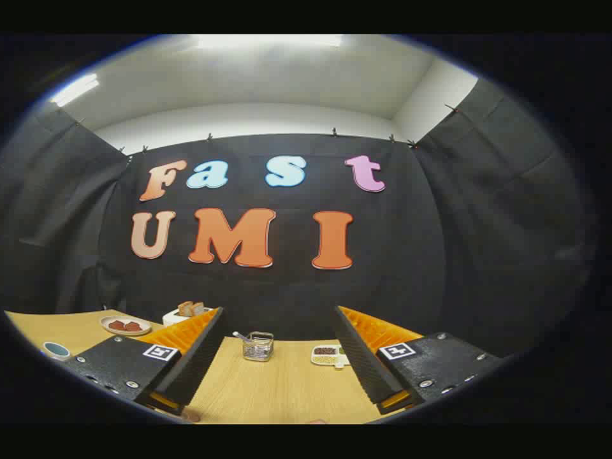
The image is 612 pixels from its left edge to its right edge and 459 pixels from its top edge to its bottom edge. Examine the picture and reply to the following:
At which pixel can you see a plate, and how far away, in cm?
(125, 326), 50.3 cm

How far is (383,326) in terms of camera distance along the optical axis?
0.108 meters

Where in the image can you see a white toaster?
(182,315)

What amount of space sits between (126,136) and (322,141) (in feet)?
5.630

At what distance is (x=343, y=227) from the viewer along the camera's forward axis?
0.866 meters

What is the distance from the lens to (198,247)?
2.684 feet

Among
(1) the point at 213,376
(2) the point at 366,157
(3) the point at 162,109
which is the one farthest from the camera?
(3) the point at 162,109

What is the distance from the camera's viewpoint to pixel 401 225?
87.1 cm

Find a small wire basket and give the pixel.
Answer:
(258, 345)

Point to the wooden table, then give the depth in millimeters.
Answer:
[275, 389], 347 millimeters

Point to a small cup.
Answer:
[55,350]

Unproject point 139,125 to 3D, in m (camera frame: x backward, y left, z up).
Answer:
(-1.202, 1.439, 1.138)

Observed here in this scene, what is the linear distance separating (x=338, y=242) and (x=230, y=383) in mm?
690

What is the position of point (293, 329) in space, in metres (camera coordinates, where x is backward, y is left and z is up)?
(-0.749, 0.037, -0.457)

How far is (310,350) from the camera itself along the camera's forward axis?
0.609m

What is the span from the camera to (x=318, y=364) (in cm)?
49.3

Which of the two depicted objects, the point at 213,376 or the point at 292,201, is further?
the point at 292,201

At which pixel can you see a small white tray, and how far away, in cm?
(326, 355), 55.6 cm

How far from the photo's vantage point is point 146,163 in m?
0.939

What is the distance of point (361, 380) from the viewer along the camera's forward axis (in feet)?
0.255

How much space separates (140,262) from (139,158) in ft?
2.591

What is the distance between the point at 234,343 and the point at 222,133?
1.444 m
